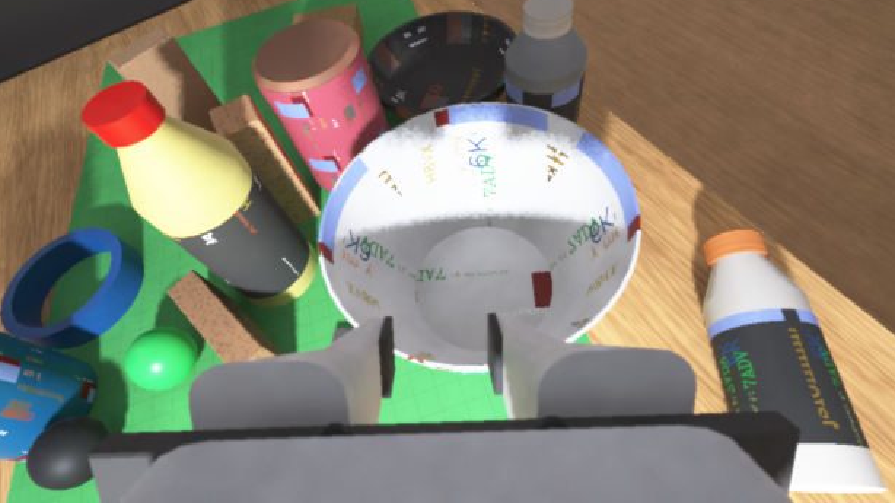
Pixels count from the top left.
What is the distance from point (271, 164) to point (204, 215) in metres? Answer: 0.081
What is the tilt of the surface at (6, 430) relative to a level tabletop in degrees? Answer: 90
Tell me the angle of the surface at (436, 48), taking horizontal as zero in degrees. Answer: 41
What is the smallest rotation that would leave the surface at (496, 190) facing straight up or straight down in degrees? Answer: 65
